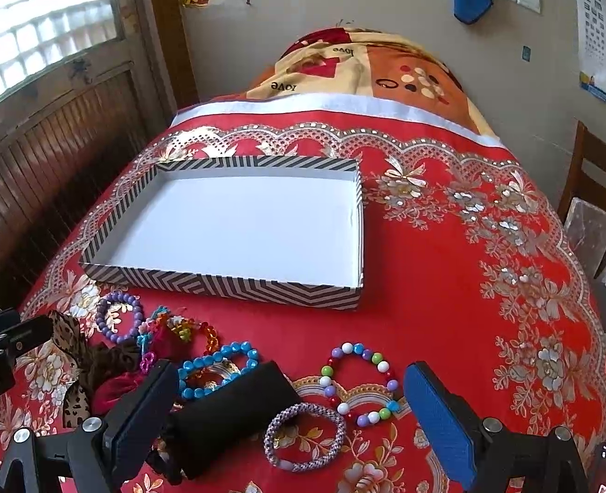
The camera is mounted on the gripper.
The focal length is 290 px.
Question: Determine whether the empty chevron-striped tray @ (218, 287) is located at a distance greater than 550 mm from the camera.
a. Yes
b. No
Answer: b

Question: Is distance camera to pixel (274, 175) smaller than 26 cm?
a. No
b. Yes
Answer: a

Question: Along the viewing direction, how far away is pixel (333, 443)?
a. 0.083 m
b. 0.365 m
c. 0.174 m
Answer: c

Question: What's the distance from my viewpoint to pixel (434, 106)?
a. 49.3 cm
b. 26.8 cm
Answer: a

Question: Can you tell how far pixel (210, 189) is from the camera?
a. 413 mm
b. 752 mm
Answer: a

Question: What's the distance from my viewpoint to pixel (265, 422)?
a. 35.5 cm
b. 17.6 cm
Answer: b

